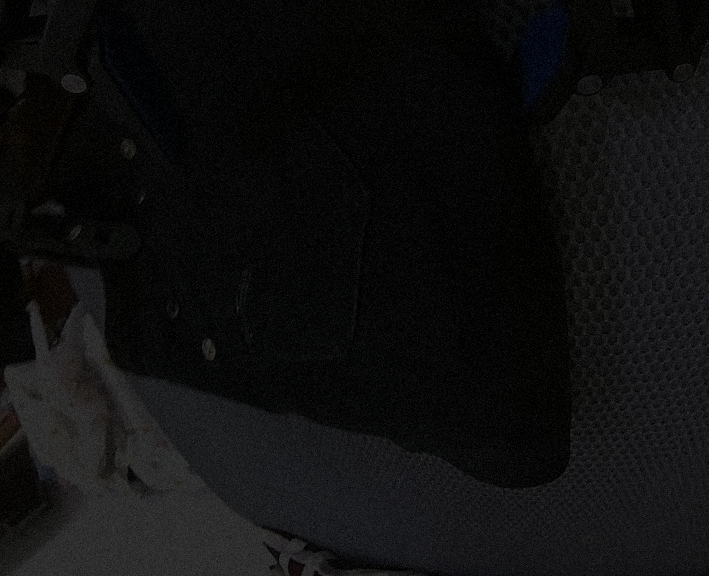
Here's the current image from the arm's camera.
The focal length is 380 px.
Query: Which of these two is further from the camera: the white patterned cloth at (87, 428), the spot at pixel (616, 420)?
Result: white patterned cloth at (87, 428)
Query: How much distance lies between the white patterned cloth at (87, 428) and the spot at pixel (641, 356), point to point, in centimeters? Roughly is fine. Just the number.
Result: 96
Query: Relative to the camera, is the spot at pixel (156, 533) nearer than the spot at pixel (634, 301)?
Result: No.
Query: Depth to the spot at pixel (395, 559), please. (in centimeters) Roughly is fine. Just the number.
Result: 32
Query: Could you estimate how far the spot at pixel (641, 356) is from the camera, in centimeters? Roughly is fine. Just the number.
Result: 12
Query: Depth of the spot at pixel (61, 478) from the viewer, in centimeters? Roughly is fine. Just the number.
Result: 77
